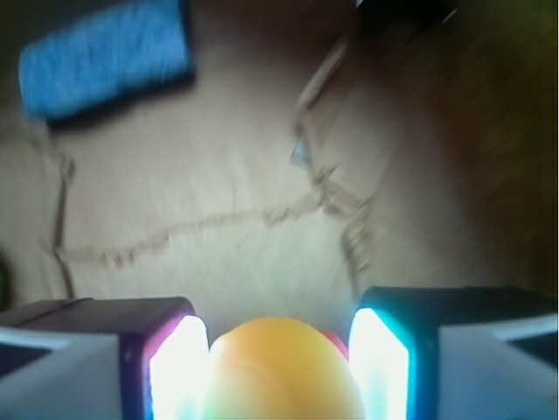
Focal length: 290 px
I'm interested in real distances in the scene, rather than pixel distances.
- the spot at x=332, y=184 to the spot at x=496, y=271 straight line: 75 mm
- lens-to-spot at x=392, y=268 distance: 111 mm
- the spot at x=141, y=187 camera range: 114 mm
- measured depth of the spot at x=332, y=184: 117 mm
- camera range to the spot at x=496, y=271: 109 mm
